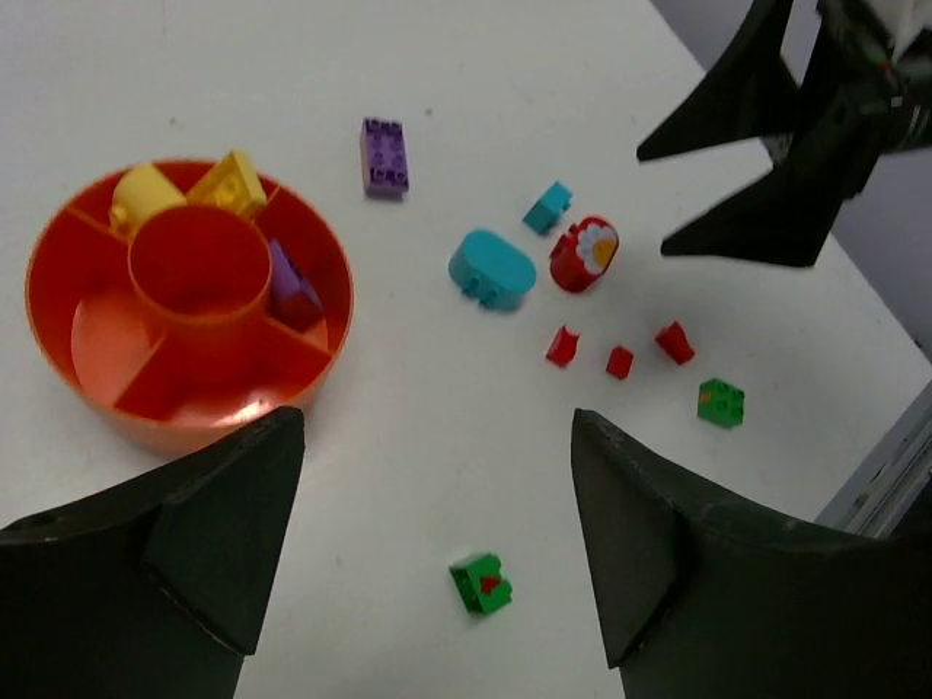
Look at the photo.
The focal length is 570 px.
Input: What is the lateral distance, with direction, from the gripper tips to the central cup at (198, 258)?
(A) right: 0.128 metres (B) left: 0.128 metres
Output: (B)
Input: How far is the orange tub at (156, 324) beyond where the jaws currently end, along the gripper axis?
(A) 0.095 metres (B) 0.156 metres
Output: (A)
Input: In the left-right direction, how far is the green brick at (720, 399) from the fingers?
(A) left: 0.225 metres (B) right: 0.225 metres
Output: (B)
Input: Does the purple brick at (383, 137) lie closer than 0.3 metres to the tips of the claw?
(A) Yes (B) No
Output: (B)
